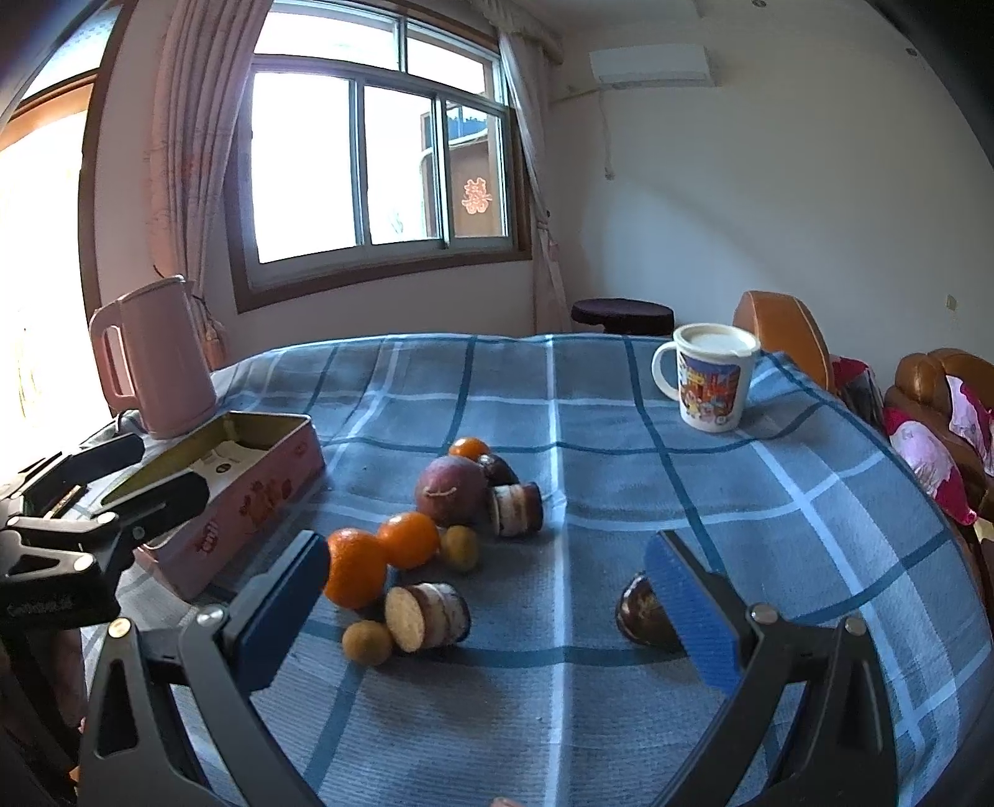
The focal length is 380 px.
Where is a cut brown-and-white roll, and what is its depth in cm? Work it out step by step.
Pixel: (516, 508)
Opposite edges: (516, 483), (516, 538)
Size in the image = 538 - 483 = 55 px
Physical size: about 3.6 cm
Distance = focal length * physical size / size in the image = 380 * 3.6 / 55 = 24.9 cm
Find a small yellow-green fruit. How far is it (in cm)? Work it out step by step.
Pixel: (460, 548)
Opposite edges: (441, 548), (480, 550)
Size in the image = sqrt((480 - 441)^2 + (550 - 548)^2) = 39 px
Physical size: about 2.3 cm
Distance = focal length * physical size / size in the image = 380 * 2.3 / 39 = 22.4 cm
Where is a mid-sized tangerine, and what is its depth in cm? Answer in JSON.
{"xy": [409, 539], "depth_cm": 21.7}
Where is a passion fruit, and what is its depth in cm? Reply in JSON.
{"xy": [451, 491], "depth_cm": 23.2}
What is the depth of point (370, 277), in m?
1.47
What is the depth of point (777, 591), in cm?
16.8
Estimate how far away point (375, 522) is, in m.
0.27
